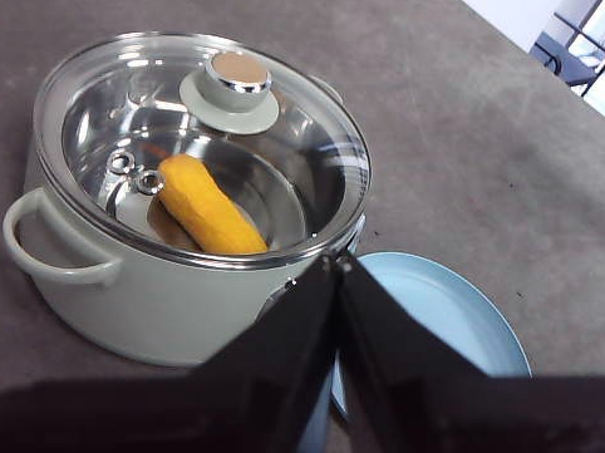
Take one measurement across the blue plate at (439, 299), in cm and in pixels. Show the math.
Real size ≈ 16.4 cm
Opposite edges: (379, 252), (528, 367)
Size in pixels = √((528 - 379)² + (367 - 252)²) = 188 px
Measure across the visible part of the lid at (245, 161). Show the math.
Real size ≈ 23.4 cm
Opposite edges: (36, 106), (366, 194)
Size in pixels = √((366 - 36)² + (194 - 106)²) = 342 px
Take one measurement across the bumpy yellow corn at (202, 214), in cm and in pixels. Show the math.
Real size ≈ 3.9 cm
Opposite edges: (186, 229), (227, 195)
Size in pixels = √((227 - 186)² + (229 - 195)²) = 53 px
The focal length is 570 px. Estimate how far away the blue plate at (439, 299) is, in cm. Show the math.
Depth = focal length × real size / size in pixels = 570 × 16.4 / 188 = 49.7 cm
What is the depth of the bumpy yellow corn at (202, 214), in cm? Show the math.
Depth = focal length × real size / size in pixels = 570 × 3.9 / 53 = 41.9 cm
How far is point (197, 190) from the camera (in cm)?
43.9
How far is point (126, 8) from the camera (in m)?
0.745
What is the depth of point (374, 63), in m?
0.863
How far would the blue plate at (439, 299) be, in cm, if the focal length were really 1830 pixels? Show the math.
Depth = focal length × real size / size in pixels = 1830 × 16.4 / 188 = 159.6 cm
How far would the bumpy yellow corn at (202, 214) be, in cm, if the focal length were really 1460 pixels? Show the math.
Depth = focal length × real size / size in pixels = 1460 × 3.9 / 53 = 107.4 cm
